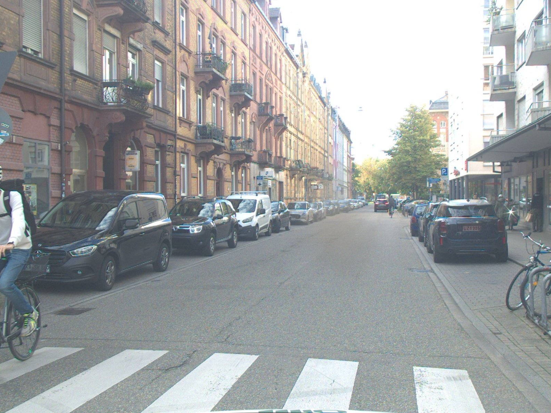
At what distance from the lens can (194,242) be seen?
52.2 feet

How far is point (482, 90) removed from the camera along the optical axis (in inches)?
1766

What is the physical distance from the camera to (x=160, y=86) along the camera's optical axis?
25.3m

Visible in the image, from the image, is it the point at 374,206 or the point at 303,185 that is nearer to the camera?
the point at 303,185

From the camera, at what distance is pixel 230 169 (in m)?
35.6

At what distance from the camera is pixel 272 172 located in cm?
4329

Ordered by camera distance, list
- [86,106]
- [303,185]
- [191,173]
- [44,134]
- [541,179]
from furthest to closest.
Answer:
[303,185], [191,173], [541,179], [86,106], [44,134]

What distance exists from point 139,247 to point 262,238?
1182 cm

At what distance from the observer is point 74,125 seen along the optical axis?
17.6 metres

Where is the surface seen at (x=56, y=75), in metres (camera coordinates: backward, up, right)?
(-16.97, 3.82, -6.70)

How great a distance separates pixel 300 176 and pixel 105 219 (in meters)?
50.7

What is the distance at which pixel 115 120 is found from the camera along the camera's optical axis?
1909cm

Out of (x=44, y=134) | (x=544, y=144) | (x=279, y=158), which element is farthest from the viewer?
(x=279, y=158)

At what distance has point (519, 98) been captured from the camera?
1035 inches

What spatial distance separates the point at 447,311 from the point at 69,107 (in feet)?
44.7

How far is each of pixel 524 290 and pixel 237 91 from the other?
30.0 metres

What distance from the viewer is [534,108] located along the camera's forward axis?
77.4 ft

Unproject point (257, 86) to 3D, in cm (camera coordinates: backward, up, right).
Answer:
(-4278, 883, -138)

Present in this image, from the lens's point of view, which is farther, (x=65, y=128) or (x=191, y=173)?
(x=191, y=173)

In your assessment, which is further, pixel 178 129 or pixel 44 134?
pixel 178 129

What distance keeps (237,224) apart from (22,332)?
549 inches

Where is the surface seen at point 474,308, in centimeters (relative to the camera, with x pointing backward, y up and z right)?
(-823, -143, 294)

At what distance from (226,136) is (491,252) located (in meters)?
22.3
